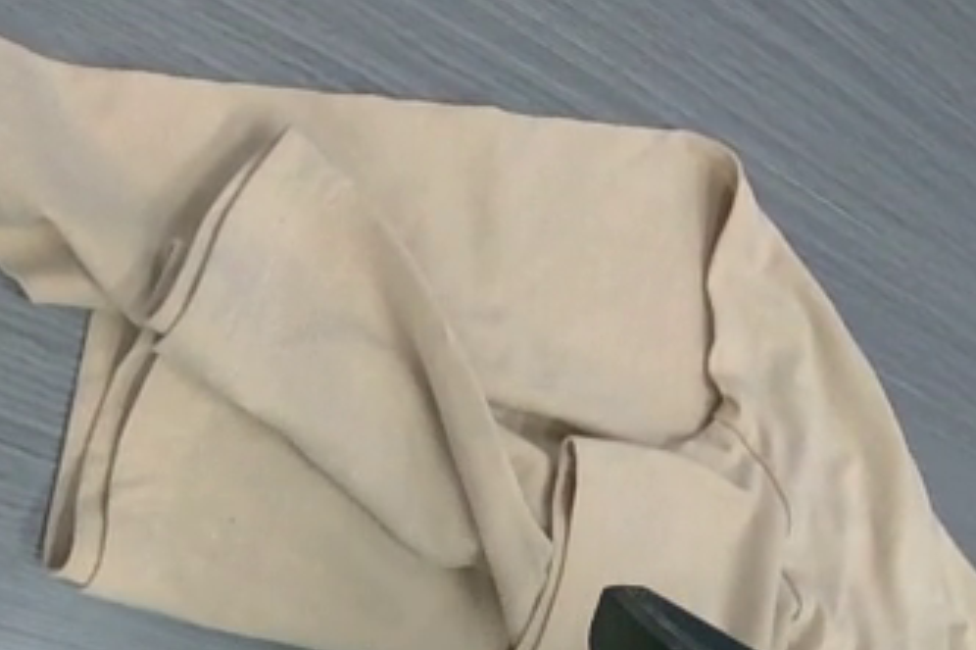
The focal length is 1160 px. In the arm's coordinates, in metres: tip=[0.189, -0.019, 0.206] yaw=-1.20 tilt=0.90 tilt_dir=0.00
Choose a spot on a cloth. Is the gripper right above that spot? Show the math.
Cloth: pixel (439, 372)
Going straight down, the gripper lands at: (6, 479)
Offset right in the picture ≈ 0.140 m
Offset up in the picture ≈ 0.031 m
Picture right, in the arm's axes = (cos(yaw), sin(yaw)) = (cos(-1.20), sin(-1.20)) = (0.362, -0.932)
Picture up, in the arm's axes = (-sin(yaw), cos(yaw)) = (0.932, 0.362)
Move = offset right × picture right + offset up × picture up = 0.140 × (0.362, -0.932) + 0.031 × (0.932, 0.362) = (0.080, -0.119) m
Target = tip + move = (0.189, -0.019) + (0.080, -0.119) = (0.269, -0.138) m
Length of the move = √(0.080² + (-0.119)²) = 0.143 m
Lined up (within 0.02 m)? 0.143 ≥ 0.02, so no
